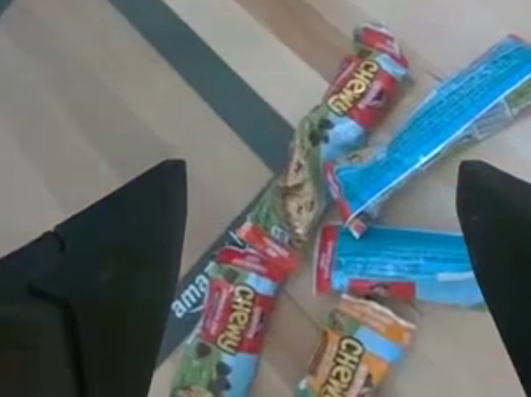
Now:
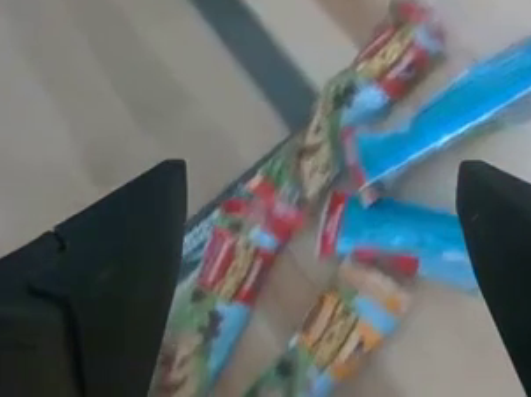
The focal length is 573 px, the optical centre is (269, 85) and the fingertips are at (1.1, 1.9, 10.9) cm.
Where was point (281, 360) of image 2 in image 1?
out of view
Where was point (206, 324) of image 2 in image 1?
[215, 377]
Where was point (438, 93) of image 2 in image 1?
[410, 117]
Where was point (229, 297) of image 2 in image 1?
[234, 347]
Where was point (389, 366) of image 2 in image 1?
[400, 393]
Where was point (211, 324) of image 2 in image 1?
[220, 376]
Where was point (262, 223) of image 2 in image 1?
[257, 269]
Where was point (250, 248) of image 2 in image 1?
[248, 295]
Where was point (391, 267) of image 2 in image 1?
[389, 296]
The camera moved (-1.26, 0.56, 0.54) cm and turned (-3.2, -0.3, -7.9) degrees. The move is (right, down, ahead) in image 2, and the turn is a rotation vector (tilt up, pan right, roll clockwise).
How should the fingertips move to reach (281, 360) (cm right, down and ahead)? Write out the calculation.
Same point in image 1: out of view, so can't triangulate
Depth by eye ≈ 28.8 cm
Right of the camera ≈ 0.6 cm
Down from the camera ≈ 14.0 cm
From the fingertips = (right, down, depth) − fingertips = (0.6, 14.0, 28.8) − (1.1, 1.9, 10.9) = (-0.5, 12.1, 17.9) cm
Would the fingertips close on that exact spot? no
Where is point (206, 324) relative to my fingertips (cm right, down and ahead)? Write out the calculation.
Same point in image 1: (215, 377)
Lens distortion: small
Corrected for the turn = (215, 377) rotated by (3.2, 0.3, 7.9) degrees = (183, 328)
Parallax in x = 183 − 206 = -23 px
Pixels from centre = 183 − 269 = -86 px
Depth = (focal length × move right − pixels from centre × move ahead) ÷ parallax = (573 × (-1.26) − (-86) × 0.54) ÷ (-23) = (-721.98 − (-46.44)) ÷ (-23) = -675.54 ÷ (-23) = 29.4 cm
Right of the camera ≈ -3.3 cm
Down from the camera ≈ 12.4 cm
From the fingertips = (right, down, depth) − fingertips = (-3.3, 12.4, 29.4) − (1.1, 1.9, 10.9) = (-4.4, 10.5, 18.5) cm
Would the fingertips close on that exact spot? no
